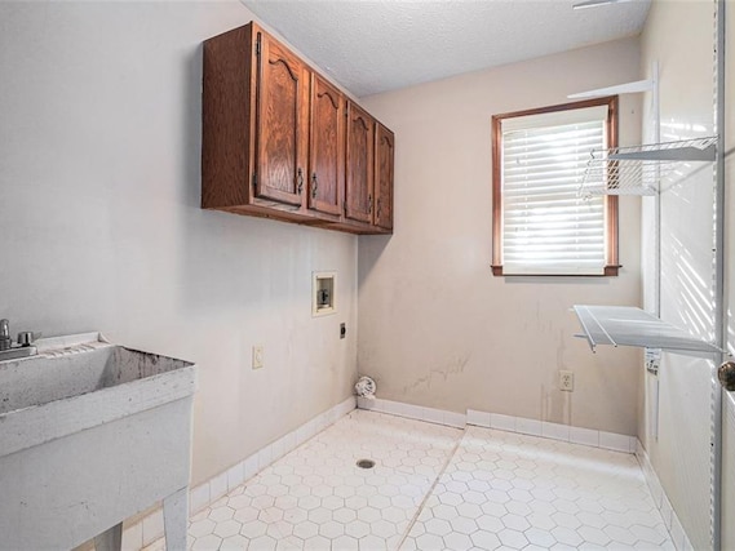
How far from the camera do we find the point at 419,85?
287 cm

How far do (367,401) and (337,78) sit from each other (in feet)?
7.70

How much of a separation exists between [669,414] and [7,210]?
250 cm

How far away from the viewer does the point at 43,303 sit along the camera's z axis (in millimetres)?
1251

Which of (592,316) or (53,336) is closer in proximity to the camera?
(53,336)

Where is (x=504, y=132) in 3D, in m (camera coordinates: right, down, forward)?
(0.90, -0.94, 2.64)

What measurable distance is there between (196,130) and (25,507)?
4.78ft

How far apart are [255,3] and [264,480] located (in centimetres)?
240

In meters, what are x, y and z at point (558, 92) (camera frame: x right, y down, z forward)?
(1.18, -1.13, 2.50)

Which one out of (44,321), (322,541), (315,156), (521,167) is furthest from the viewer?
(521,167)

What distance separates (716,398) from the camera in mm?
1152

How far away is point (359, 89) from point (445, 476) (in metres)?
2.61

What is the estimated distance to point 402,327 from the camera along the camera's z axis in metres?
2.93

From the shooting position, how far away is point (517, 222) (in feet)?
8.65

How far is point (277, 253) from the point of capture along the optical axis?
2.23 m

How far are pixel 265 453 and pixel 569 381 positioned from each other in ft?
6.02

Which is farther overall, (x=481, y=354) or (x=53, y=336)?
(x=481, y=354)

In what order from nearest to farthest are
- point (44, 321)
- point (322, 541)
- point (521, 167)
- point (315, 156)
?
point (44, 321), point (322, 541), point (315, 156), point (521, 167)

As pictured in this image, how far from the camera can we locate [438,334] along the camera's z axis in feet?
9.25

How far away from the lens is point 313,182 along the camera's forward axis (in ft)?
6.61

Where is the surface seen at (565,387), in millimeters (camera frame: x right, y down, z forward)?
(1212, 690, 2482)

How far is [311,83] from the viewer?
2001 millimetres

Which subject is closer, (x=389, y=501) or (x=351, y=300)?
(x=389, y=501)
